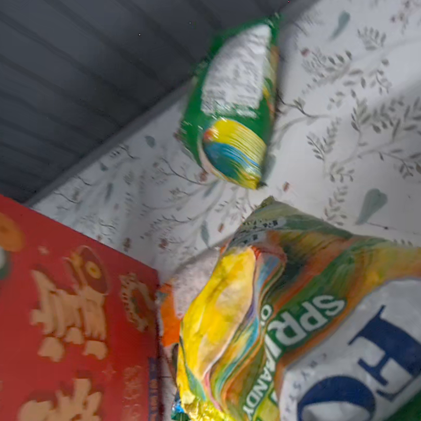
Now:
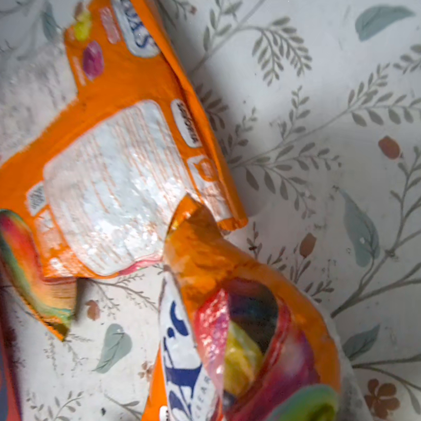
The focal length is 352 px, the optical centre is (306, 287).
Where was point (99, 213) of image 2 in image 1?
hidden
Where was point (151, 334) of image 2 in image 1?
hidden
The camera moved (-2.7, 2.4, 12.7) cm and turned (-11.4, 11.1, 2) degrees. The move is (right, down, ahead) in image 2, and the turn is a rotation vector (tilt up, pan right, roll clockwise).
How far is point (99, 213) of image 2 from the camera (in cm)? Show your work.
In image 1: hidden, so can't triangulate
Depth ≈ 15.7 cm
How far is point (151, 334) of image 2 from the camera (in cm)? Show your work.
In image 1: hidden, so can't triangulate
Depth ≈ 19.2 cm
